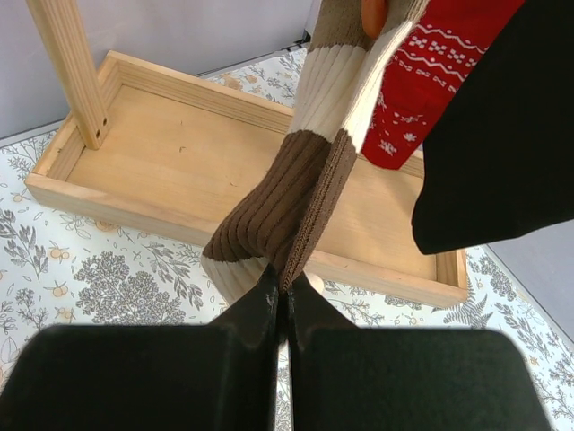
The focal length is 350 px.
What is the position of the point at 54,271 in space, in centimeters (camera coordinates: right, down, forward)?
(-27.3, 6.1, 40.8)

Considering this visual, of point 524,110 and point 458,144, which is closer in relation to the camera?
point 524,110

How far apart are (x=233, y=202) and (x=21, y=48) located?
320mm

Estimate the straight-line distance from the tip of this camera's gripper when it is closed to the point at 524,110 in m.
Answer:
0.257

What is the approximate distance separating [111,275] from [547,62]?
0.475m

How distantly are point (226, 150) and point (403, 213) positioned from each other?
297 mm

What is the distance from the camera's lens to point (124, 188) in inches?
18.37

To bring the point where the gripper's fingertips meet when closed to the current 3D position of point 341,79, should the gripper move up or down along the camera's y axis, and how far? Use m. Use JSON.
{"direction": "up", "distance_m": 0.077}

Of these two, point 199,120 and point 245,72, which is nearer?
point 199,120

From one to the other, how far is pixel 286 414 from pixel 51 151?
461mm

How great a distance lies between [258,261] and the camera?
14.5 cm

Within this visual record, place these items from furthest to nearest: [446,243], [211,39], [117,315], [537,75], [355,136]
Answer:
[211,39], [117,315], [446,243], [537,75], [355,136]

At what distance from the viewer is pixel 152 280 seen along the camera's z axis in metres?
0.432

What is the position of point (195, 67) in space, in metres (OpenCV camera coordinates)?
(-0.163, -0.271, 0.626)

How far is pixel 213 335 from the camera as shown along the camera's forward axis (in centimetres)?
3.5

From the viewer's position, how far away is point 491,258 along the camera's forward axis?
58.5 centimetres

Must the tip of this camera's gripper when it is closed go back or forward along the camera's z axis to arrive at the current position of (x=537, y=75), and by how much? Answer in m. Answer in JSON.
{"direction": "forward", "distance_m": 0.117}

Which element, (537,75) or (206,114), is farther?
(206,114)

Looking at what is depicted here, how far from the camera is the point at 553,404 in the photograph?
0.500 m

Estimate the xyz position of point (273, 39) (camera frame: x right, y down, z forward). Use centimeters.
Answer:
(-2.8, -35.3, 69.0)

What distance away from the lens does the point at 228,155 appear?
20.87 inches

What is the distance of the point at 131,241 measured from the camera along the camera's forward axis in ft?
1.464

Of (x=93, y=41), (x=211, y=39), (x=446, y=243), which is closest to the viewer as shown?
(x=446, y=243)

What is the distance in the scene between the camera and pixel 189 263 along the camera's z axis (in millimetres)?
453

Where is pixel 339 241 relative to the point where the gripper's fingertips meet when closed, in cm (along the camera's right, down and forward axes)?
(7.8, 1.2, 36.7)

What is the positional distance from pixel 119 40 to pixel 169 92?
93mm

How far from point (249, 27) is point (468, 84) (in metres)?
0.448
